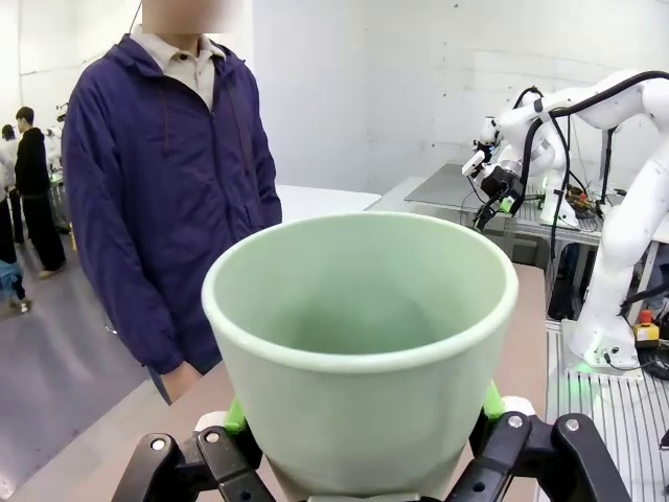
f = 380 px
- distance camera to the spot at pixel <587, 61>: 92 in
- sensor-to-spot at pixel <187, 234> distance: 26 in
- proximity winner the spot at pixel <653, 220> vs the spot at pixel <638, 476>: the spot at pixel <638, 476>
